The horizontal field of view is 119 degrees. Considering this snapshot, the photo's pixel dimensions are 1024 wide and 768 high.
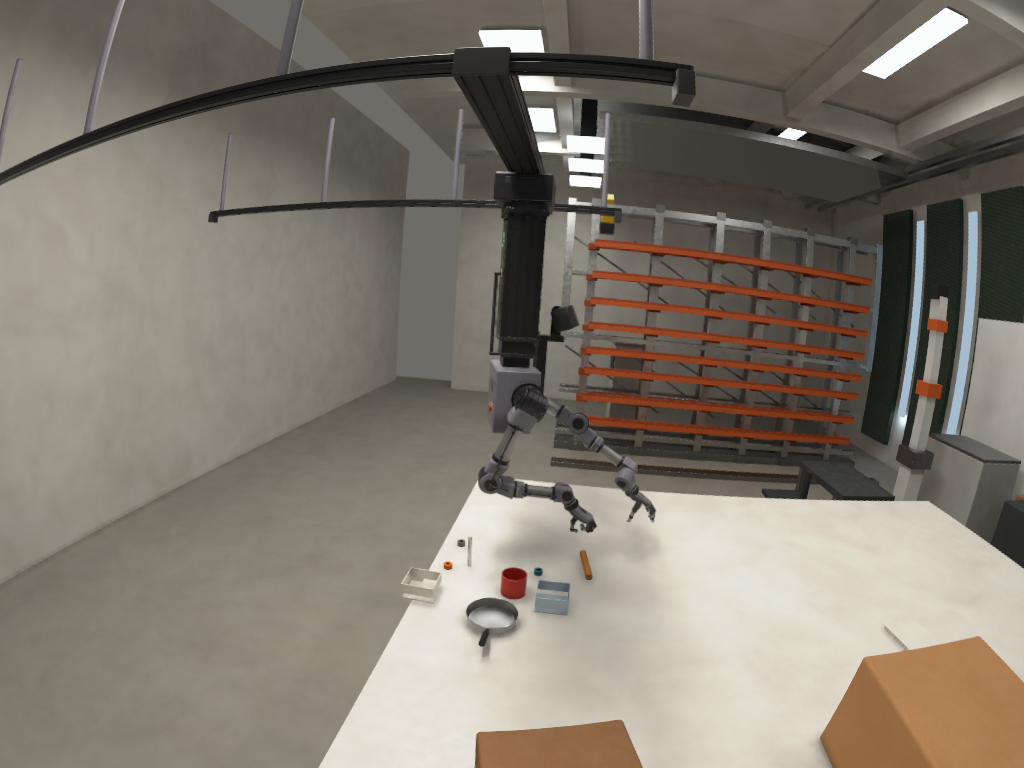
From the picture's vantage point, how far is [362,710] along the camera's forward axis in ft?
3.57

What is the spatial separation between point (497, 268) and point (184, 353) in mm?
6129

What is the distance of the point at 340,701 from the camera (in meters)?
1.96

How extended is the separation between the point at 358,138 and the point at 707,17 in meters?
5.62

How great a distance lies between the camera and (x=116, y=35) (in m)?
2.27

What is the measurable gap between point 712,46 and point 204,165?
5071 mm

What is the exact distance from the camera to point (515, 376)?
1862 millimetres

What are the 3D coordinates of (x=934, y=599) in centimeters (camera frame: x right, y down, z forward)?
(189.5, 96.7, 148.4)

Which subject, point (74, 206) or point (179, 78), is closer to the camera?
point (74, 206)

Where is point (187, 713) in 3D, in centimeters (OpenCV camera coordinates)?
(-154.1, 156.4, 161.1)

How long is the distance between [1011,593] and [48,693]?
4.82 meters

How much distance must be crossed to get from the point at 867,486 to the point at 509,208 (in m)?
3.69

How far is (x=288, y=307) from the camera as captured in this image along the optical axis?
580.4 centimetres

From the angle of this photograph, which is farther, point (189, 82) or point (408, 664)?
point (189, 82)

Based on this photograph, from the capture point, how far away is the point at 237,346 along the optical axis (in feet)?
15.86

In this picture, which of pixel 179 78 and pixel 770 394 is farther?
pixel 770 394

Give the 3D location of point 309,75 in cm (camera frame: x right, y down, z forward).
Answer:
(-47.9, -72.9, 94.0)

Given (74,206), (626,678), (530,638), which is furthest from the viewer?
(74,206)

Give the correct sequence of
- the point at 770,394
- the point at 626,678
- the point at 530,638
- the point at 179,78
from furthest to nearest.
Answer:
the point at 770,394 > the point at 179,78 > the point at 530,638 > the point at 626,678

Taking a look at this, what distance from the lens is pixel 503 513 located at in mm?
2437

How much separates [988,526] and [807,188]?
5.22 meters

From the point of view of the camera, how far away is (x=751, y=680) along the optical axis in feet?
4.05

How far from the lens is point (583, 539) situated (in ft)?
7.23
